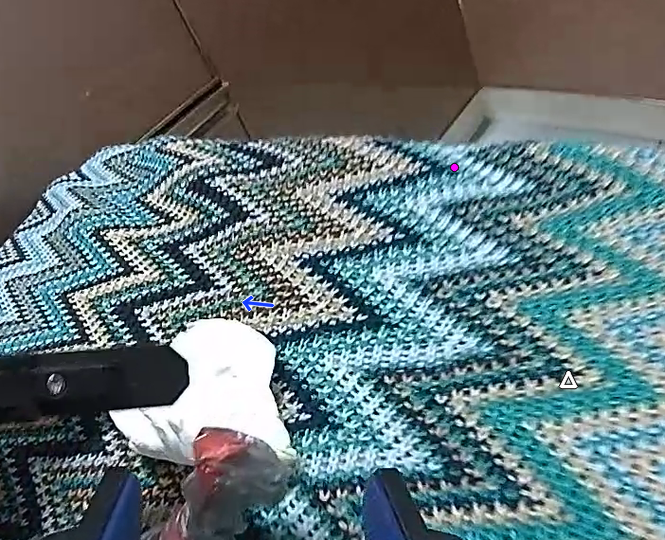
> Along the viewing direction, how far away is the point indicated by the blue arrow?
18.6 cm.
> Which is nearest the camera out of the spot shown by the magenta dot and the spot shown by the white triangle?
The spot shown by the white triangle.
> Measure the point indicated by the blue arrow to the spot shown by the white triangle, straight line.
10.3 cm.
